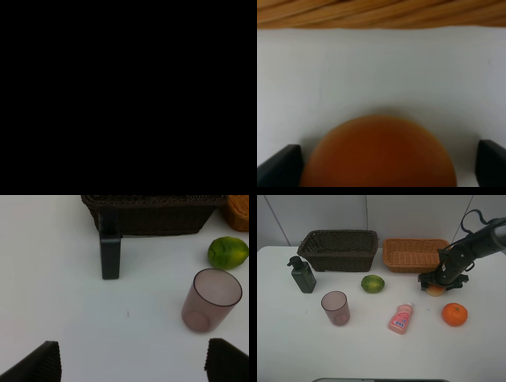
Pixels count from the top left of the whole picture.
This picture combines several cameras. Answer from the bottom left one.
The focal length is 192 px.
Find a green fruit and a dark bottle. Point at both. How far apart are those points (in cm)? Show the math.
Green fruit: pixel (227, 253), depth: about 40.2 cm
Dark bottle: pixel (110, 253), depth: about 35.3 cm
Offset in the image plane: about 24.0 cm
Depth offset = 40.2 - 35.3 = 4.9 cm
Distance = sqrt(offset in the image plane^2 + depth offset^2) = sqrt(24.0^2 + 4.9^2) = 24.5 cm
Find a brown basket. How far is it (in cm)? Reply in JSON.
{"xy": [156, 222], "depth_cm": 45.1}
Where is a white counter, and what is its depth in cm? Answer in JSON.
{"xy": [77, 320], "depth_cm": 35.9}
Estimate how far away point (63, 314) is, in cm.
36.5
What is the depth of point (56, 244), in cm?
47.7
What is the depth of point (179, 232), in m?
0.486
